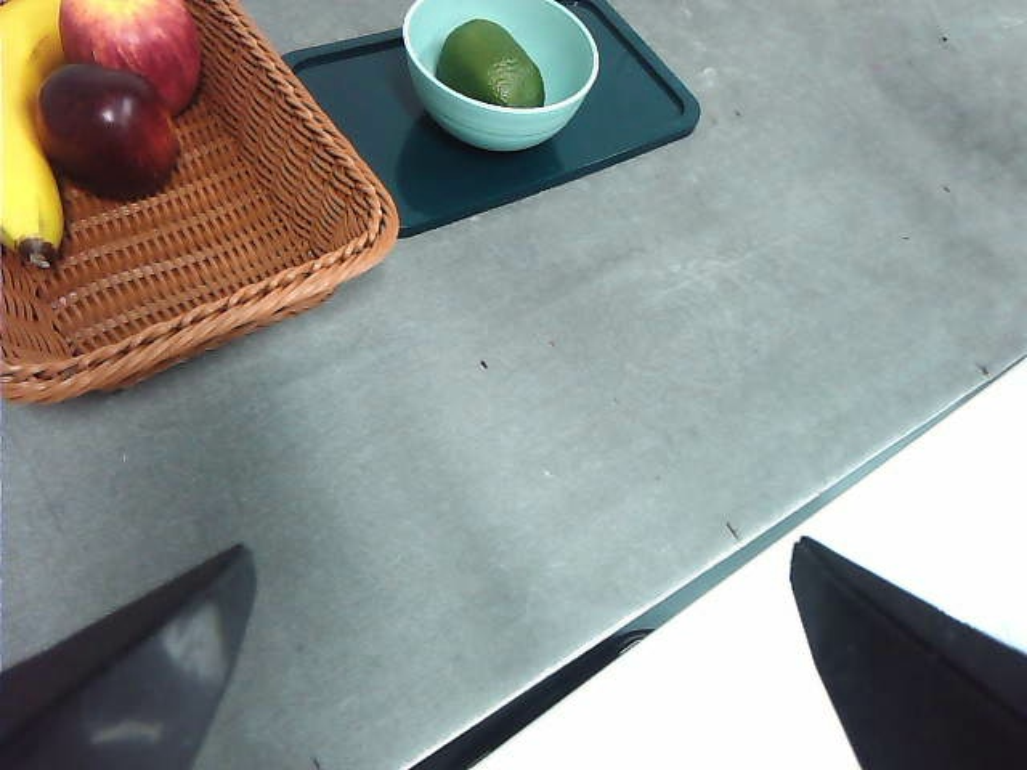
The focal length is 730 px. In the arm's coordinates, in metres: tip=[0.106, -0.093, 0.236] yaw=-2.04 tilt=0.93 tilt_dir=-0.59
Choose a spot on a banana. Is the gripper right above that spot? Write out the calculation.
Banana: at (21, 145)
Spot straight below the gripper: (449, 734)
Offset right in the image ≈ -0.226 m
Offset up in the image ≈ 0.253 m
Image right, in the arm's axes = (cos(yaw), sin(yaw)) = (cos(-2.04), sin(-2.04)) = (-0.452, -0.892)
Image up, in the arm's axes = (-sin(yaw), cos(yaw)) = (0.892, -0.452)
Move = offset right × image right + offset up × image up = -0.226 × (-0.452, -0.892) + 0.253 × (0.892, -0.452) = (0.328, 0.087) m
Target = tip + move = (0.106, -0.093) + (0.328, 0.087) = (0.434, -0.006) m
Distance to move = √(0.328² + 0.087²) = 0.339 m
Lined up (within 0.02 m)? 0.339 ≥ 0.02, so no
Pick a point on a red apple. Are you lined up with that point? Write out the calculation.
Red apple: at (135, 39)
Spot straight below the gripper: (449, 734)
Offset right in the image ≈ -0.182 m
Offset up in the image ≈ 0.316 m
Image right, in the arm's axes = (cos(yaw), sin(yaw)) = (cos(-2.04), sin(-2.04)) = (-0.452, -0.892)
Image up, in the arm's axes = (-sin(yaw), cos(yaw)) = (0.892, -0.452)
Move = offset right × image right + offset up × image up = -0.182 × (-0.452, -0.892) + 0.316 × (0.892, -0.452) = (0.364, 0.020) m
Target = tip + move = (0.106, -0.093) + (0.364, 0.020) = (0.470, -0.073) m
Distance to move = √(0.364² + 0.020²) = 0.365 m
Lined up (within 0.02 m)? 0.365 ≥ 0.02, so no
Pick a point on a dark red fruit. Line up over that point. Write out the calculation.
Dark red fruit: at (105, 125)
Spot straight below the gripper: (449, 734)
Offset right in the image ≈ -0.184 m
Offset up in the image ≈ 0.257 m
Image right, in the arm's axes = (cos(yaw), sin(yaw)) = (cos(-2.04), sin(-2.04)) = (-0.452, -0.892)
Image up, in the arm's axes = (-sin(yaw), cos(yaw)) = (0.892, -0.452)
Move = offset right × image right + offset up × image up = -0.184 × (-0.452, -0.892) + 0.257 × (0.892, -0.452) = (0.312, 0.048) m
Target = tip + move = (0.106, -0.093) + (0.312, 0.048) = (0.418, -0.045) m
Distance to move = √(0.312² + 0.048²) = 0.316 m
Lined up before moving (within 0.02 m)? 0.316 ≥ 0.02, so no
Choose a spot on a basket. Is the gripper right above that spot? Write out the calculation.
Basket: at (243, 243)
Spot straight below the gripper: (449, 734)
Offset right in the image ≈ -0.126 m
Offset up in the image ≈ 0.241 m
Image right, in the arm's axes = (cos(yaw), sin(yaw)) = (cos(-2.04), sin(-2.04)) = (-0.452, -0.892)
Image up, in the arm's axes = (-sin(yaw), cos(yaw)) = (0.892, -0.452)
Move = offset right × image right + offset up × image up = -0.126 × (-0.452, -0.892) + 0.241 × (0.892, -0.452) = (0.272, 0.003) m
Target = tip + move = (0.106, -0.093) + (0.272, 0.003) = (0.378, -0.090) m
Distance to move = √(0.272² + 0.003²) = 0.272 m
Lined up (within 0.02 m)? 0.272 ≥ 0.02, so no
